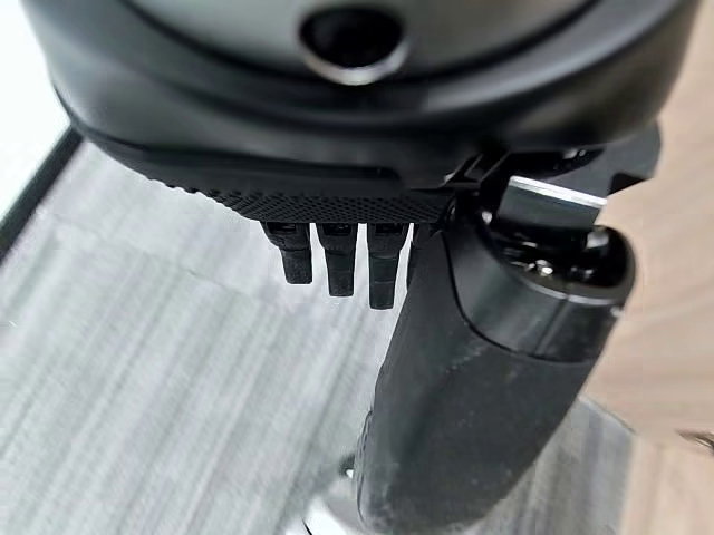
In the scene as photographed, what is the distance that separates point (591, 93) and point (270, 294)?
595 millimetres

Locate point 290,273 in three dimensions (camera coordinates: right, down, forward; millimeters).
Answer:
(-42, -4, 172)

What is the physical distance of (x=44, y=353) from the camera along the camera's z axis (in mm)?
531

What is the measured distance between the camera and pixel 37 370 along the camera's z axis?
525mm

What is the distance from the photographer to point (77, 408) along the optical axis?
1.707 feet

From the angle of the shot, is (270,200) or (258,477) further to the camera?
(258,477)

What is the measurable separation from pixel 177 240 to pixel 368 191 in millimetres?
644

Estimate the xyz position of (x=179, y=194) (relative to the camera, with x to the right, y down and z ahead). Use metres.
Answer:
(-0.356, -0.158, 0.618)

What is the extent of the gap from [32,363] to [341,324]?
490 millimetres

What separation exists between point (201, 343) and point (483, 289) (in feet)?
1.997

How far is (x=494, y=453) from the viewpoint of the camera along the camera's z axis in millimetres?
63

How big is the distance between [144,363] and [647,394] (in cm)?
77.1

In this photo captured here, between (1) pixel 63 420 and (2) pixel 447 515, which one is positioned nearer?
(2) pixel 447 515

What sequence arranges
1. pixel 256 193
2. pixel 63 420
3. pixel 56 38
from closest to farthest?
pixel 56 38 < pixel 256 193 < pixel 63 420

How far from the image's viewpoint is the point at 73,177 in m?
0.600

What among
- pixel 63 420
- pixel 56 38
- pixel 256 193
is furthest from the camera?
pixel 63 420

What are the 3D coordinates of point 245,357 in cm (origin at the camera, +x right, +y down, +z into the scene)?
(-21.5, 12.9, 57.0)

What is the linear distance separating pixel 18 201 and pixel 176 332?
355 millimetres

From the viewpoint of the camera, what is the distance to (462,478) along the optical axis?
6.8cm

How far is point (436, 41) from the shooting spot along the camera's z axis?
43 mm

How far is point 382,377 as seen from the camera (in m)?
0.078

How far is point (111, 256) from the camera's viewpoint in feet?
1.896

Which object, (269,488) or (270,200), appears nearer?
(270,200)
